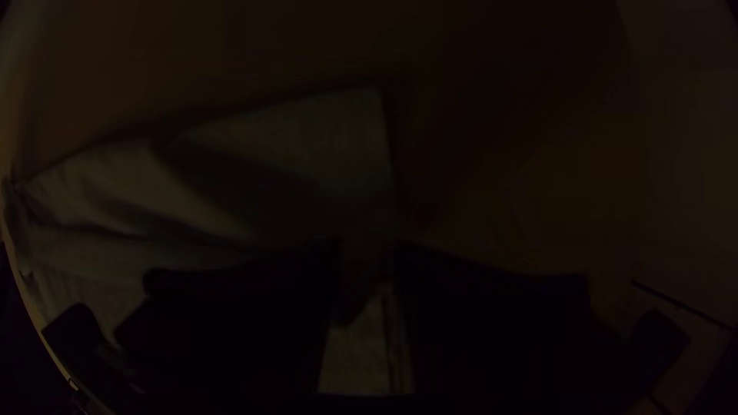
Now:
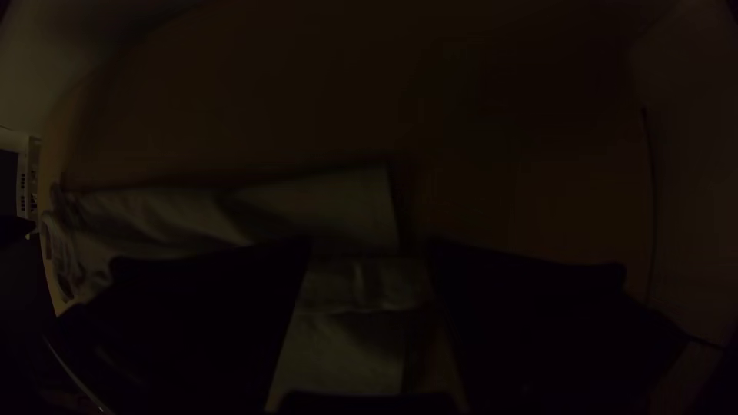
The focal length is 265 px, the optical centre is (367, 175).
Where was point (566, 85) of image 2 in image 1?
[569, 23]
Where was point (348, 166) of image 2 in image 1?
[329, 90]
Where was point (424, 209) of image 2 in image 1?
[429, 143]
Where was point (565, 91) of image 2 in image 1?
[569, 28]
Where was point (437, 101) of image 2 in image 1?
[437, 17]
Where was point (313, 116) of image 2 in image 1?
[281, 32]
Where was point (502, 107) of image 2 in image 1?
[509, 33]
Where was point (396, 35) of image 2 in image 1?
out of view
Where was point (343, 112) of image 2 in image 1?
[320, 26]
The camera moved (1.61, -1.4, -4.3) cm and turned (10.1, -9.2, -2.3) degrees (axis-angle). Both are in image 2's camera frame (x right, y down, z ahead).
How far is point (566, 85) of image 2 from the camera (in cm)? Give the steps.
Same point in image 1: (569, 23)
Lens distortion: too large to triangulate
Estimated depth ≈ 17.4 cm
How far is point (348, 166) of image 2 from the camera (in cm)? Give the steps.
Same point in image 1: (329, 90)
Lens distortion: small
Without the rotation = (329, 90) rotated by (-10.1, 9.2, 2.3) degrees = (375, 139)
Parallax in x = 375 - 348 = 27 px
Pixels from centre = 375 - 367 = 8 px
Depth = (focal length · move right - pixels from centre · move ahead) / parallax = (265 · 1.61 - 8 · (-4.3)) / 27 = (426.65 - (-34.4)) / 27 = 461.05 / 27 = 17.1 cm
